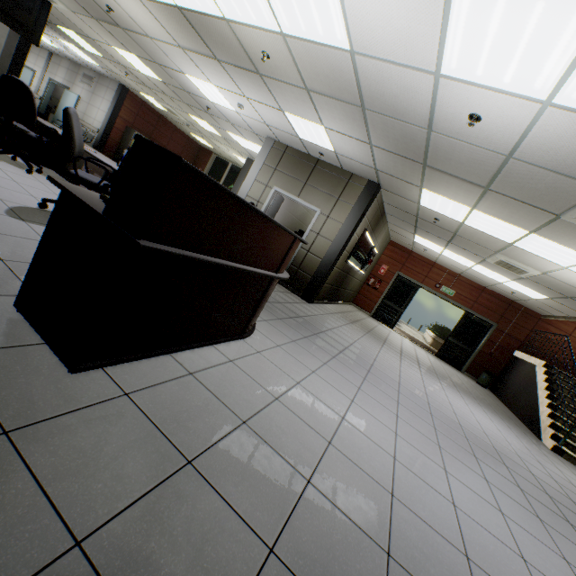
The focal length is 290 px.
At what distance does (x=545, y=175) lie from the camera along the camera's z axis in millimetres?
3439

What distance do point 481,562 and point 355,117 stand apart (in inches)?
203

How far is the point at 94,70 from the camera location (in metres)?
12.6

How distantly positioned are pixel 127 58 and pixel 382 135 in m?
8.19

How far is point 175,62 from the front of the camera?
645 cm

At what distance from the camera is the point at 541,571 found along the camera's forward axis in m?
2.03

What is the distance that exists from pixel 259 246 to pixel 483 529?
8.87 ft

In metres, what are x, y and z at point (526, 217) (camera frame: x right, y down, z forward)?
(3.79, -1.12, 4.58)

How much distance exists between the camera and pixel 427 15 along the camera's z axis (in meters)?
2.39

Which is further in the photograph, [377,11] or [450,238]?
[450,238]

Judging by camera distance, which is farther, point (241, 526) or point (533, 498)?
point (533, 498)

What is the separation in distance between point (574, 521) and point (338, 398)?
3.07 m

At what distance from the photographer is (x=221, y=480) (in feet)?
4.45

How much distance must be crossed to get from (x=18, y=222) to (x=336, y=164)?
6211 mm

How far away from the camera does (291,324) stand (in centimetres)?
454

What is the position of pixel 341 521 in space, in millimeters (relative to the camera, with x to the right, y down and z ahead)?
(279, 1218, 1502)

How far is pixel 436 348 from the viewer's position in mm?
22547

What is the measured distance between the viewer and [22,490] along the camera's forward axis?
0.94 metres

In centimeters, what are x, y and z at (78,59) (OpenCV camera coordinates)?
(-883, -963, 1216)

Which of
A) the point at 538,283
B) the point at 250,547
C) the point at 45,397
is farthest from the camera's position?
the point at 538,283

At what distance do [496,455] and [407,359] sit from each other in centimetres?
344

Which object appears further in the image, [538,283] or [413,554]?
[538,283]

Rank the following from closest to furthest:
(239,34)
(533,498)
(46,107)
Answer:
(533,498)
(239,34)
(46,107)
